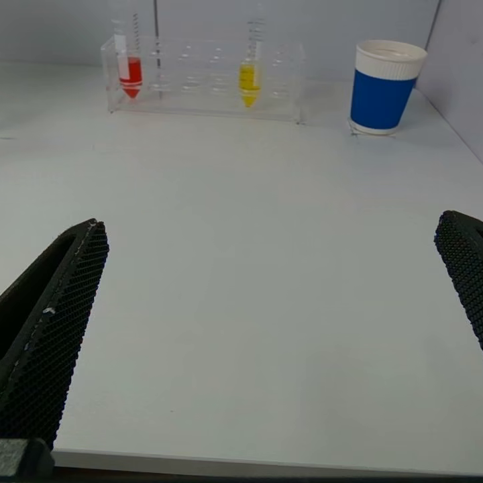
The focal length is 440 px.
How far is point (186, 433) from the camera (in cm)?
21.6
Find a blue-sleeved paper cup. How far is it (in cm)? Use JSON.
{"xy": [388, 64], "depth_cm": 45.9}
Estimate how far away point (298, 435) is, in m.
0.218
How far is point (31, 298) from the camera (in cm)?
9.3
